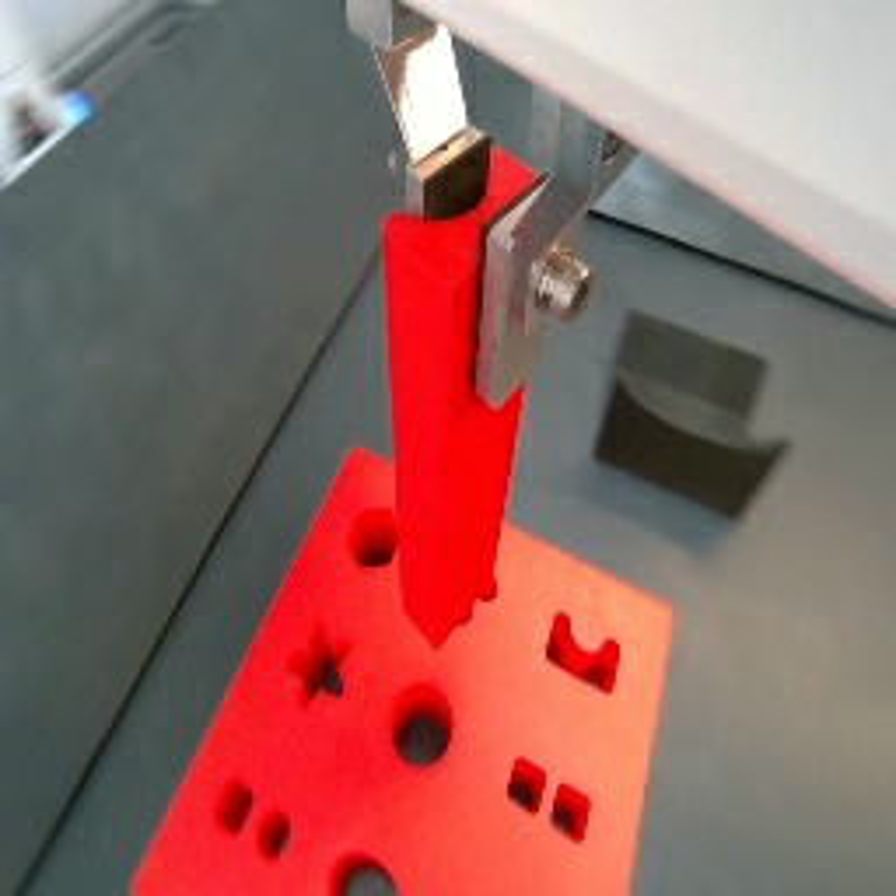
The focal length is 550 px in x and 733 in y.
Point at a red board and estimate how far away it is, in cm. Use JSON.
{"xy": [547, 701], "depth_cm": 31.5}
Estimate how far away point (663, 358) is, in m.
0.473
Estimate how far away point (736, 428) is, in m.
0.457
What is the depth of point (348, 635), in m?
0.331
